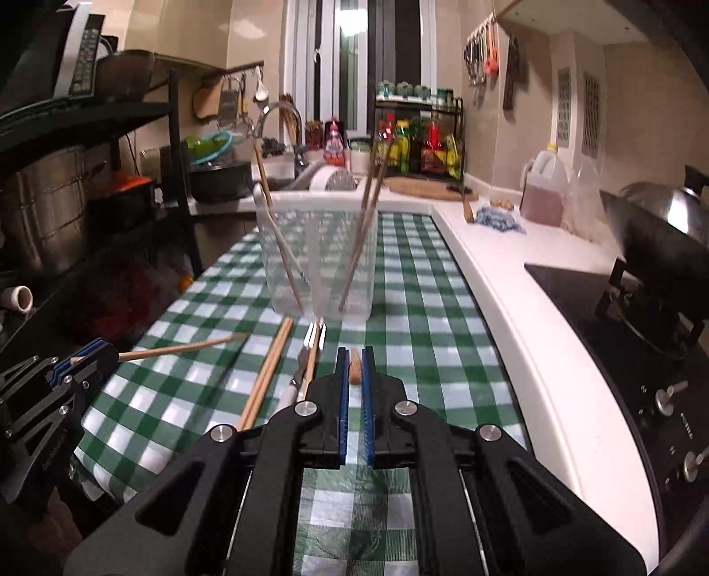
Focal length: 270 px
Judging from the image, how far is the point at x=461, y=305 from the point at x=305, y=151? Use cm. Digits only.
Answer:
101.3
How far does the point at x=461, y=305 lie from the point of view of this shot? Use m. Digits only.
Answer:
0.391
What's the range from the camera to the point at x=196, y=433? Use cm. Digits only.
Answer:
20.3
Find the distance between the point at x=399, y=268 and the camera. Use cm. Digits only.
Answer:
48.9
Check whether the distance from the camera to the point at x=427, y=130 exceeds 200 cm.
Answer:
No.
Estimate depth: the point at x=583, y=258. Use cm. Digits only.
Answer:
45.2
